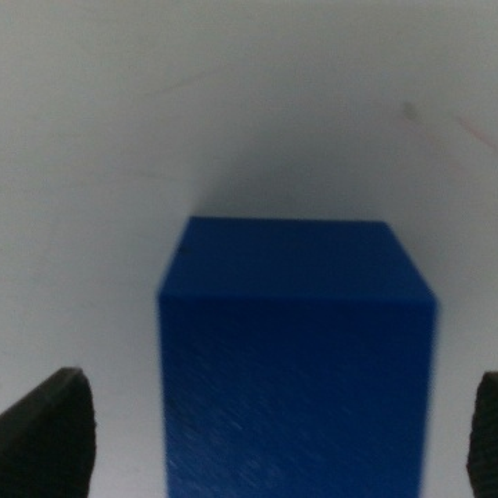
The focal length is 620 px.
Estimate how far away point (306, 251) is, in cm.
14.6
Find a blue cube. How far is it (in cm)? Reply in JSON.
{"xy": [296, 303], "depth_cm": 12.1}
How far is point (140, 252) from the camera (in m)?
0.169
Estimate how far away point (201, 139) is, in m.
0.158
